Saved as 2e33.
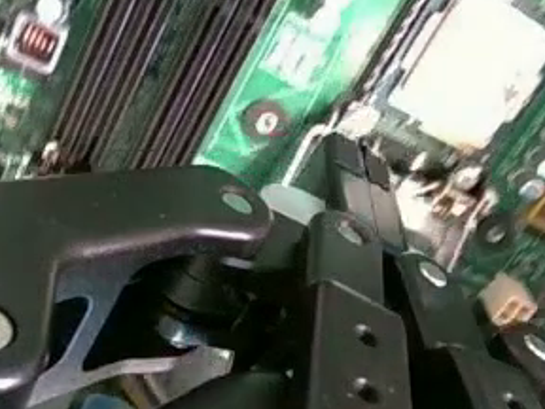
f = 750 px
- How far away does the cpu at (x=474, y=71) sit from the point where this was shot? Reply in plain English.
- Approximately 7.1 inches.
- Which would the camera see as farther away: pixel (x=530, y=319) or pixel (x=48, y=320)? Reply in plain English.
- Pixel (x=530, y=319) lies farther out.
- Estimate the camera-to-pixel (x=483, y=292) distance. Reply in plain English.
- The depth is 8.7 inches.
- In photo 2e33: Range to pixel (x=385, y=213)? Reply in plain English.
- 5.7 inches.
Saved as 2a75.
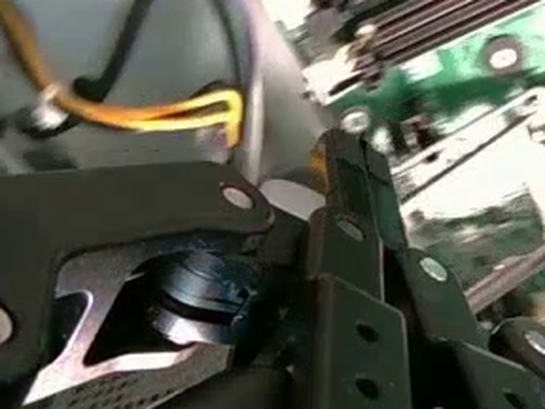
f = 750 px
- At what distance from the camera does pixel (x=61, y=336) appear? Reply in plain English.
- The depth is 3.8 inches.
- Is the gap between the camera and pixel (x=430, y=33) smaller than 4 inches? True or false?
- false
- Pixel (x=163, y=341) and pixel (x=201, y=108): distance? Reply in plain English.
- ~3.0 inches
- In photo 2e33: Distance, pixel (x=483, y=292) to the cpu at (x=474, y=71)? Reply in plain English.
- I'd say 2.8 inches.
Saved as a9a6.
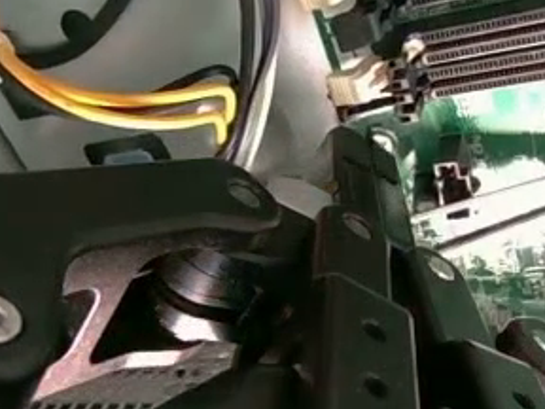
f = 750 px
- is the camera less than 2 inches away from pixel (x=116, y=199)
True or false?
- false
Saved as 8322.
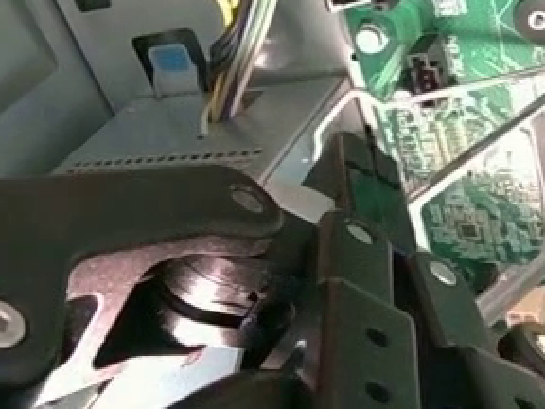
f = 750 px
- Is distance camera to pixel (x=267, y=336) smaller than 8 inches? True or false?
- true
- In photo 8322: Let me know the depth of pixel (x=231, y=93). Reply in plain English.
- Estimated at 8.3 inches.
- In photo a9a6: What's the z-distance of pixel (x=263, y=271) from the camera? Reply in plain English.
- The depth is 4.5 inches.
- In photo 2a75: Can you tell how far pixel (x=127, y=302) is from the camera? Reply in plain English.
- I'd say 4.4 inches.
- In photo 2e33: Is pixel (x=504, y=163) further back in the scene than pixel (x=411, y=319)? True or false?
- true
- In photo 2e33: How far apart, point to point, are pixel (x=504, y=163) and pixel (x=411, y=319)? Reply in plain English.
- 3.9 inches
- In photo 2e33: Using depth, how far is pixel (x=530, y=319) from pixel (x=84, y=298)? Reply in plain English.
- I get 6.6 inches.
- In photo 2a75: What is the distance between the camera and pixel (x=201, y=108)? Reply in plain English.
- Looks like 6.8 inches.
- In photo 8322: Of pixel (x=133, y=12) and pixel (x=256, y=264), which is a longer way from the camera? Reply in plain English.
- Pixel (x=133, y=12) is the more distant one.
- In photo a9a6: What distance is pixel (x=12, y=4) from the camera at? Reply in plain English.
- 7.6 inches or so.
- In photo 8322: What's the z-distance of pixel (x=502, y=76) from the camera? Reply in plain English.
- 7.3 inches.
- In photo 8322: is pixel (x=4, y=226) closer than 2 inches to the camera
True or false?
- false
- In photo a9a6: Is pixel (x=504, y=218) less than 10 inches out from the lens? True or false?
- true
